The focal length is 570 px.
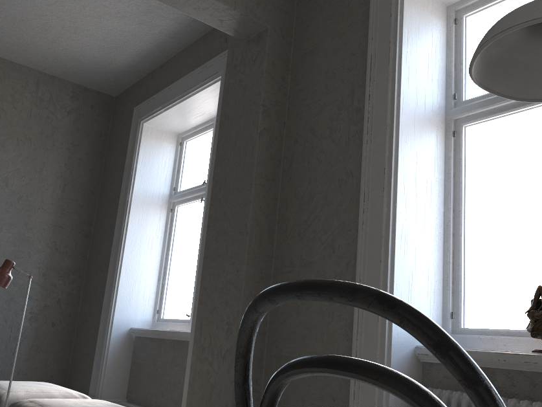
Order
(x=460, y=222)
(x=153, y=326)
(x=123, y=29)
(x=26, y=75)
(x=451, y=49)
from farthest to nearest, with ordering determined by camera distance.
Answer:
1. (x=26, y=75)
2. (x=153, y=326)
3. (x=123, y=29)
4. (x=451, y=49)
5. (x=460, y=222)

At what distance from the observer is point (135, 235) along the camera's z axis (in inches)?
204

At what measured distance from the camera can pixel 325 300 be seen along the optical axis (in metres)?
0.61

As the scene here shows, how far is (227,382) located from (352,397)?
2.60 feet

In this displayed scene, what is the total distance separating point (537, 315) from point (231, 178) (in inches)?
75.7

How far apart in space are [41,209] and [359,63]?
3722mm

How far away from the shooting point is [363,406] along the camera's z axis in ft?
8.34

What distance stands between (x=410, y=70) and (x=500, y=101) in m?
0.46

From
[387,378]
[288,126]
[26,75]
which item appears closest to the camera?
[387,378]

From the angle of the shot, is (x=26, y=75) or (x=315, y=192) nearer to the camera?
(x=315, y=192)

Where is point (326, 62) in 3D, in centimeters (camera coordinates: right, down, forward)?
(33, -83, 336)

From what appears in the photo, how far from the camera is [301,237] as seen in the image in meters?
3.19

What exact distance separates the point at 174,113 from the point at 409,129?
2.75 metres

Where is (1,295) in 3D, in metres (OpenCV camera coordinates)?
(-2.44, 0.83, 5.23)

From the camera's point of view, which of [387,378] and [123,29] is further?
[123,29]

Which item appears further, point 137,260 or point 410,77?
point 137,260

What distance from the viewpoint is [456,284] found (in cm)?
279

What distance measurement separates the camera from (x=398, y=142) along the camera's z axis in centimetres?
276

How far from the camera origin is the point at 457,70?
121 inches

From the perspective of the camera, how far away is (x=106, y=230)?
554cm

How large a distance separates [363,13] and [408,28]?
0.36m

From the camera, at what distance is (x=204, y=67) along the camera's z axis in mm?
4552

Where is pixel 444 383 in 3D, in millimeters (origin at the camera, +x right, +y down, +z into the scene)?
(768, 795, 2522)
